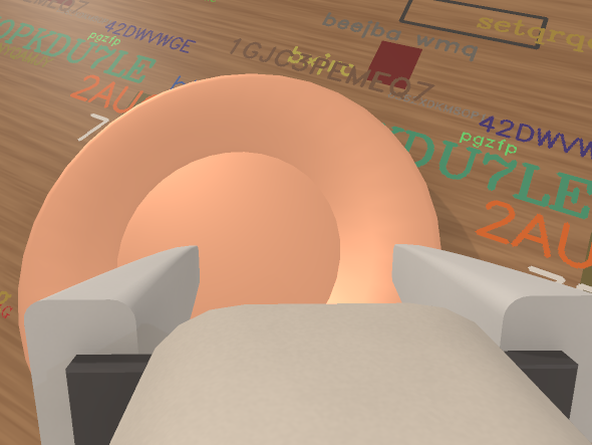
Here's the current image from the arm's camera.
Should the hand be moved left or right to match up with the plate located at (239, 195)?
left

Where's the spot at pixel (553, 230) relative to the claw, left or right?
right

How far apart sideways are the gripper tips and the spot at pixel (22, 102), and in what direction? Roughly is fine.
left by 182 mm

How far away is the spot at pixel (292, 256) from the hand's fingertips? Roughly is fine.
about 50 mm

